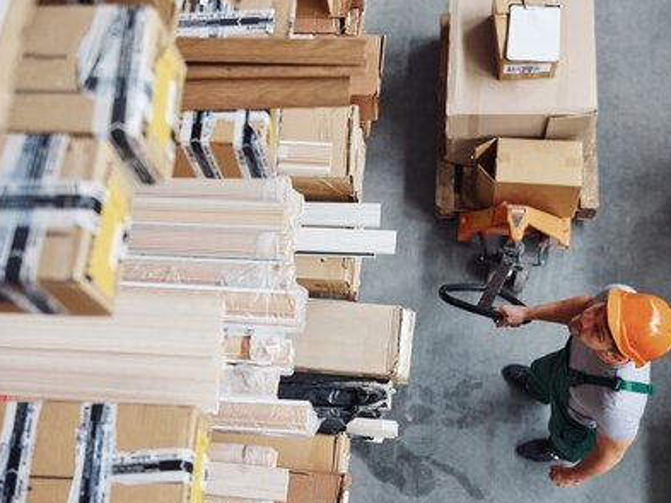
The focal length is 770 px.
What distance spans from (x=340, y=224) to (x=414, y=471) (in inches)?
57.0

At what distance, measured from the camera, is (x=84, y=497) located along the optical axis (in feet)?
6.94

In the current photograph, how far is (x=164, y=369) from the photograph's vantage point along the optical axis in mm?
2313

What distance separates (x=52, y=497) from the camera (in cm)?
211

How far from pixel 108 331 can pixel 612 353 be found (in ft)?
6.16

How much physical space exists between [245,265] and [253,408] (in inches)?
26.0

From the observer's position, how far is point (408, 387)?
4.28 metres

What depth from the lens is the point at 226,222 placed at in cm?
286

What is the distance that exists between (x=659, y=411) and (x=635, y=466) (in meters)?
0.34

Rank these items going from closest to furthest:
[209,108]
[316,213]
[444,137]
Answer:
[209,108] → [316,213] → [444,137]

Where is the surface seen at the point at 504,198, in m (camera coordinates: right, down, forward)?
(0.95, -0.30, 4.30)

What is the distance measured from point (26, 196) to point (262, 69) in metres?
1.14

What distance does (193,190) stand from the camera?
2.86m

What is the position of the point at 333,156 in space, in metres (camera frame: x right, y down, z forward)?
(-0.01, -0.44, 3.53)

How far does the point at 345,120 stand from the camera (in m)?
3.58

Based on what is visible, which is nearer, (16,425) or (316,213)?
(16,425)

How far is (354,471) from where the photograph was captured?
4131mm

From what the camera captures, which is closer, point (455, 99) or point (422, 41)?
point (455, 99)

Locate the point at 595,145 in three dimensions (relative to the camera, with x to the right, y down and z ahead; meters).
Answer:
(1.58, -0.64, 4.65)

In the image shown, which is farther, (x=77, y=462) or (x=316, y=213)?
(x=316, y=213)

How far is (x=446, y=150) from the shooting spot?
454cm

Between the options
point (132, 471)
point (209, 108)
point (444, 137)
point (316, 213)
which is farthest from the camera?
point (444, 137)

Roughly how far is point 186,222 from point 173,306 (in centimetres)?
53
